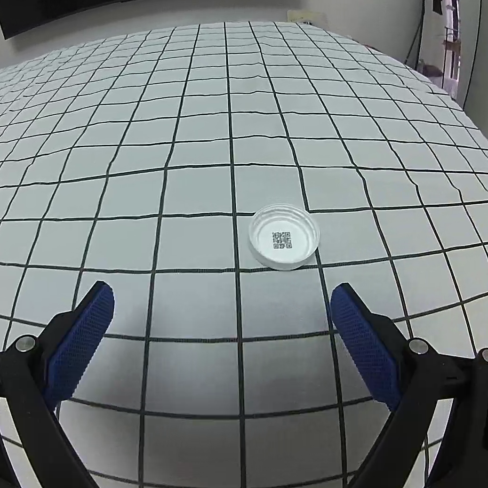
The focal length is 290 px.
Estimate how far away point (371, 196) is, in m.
0.184
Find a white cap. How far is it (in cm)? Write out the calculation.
Location: (284, 236)
Edge pixels: (248, 237), (319, 237)
Span in pixels = 319 - 248 = 71 px
Actual span ~ 4.1 cm
Distance = focal length * actual span / span in pixels = 290 * 4.1 / 71 = 16.7 cm
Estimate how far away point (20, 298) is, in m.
0.143
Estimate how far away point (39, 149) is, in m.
0.240
